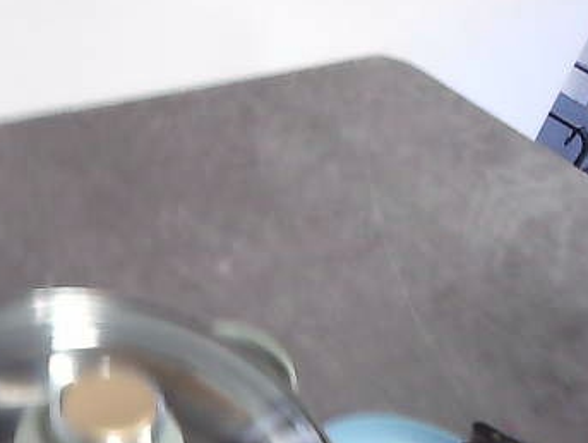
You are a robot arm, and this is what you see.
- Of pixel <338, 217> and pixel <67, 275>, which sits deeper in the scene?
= pixel <338, 217>
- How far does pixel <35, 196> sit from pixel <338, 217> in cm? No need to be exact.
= 30
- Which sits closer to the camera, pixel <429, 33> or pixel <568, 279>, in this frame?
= pixel <568, 279>
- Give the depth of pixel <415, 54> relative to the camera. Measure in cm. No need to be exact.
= 125
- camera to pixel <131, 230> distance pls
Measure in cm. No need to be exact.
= 70
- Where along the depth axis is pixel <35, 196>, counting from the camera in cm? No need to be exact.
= 70
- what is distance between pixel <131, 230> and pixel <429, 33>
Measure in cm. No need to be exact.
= 70
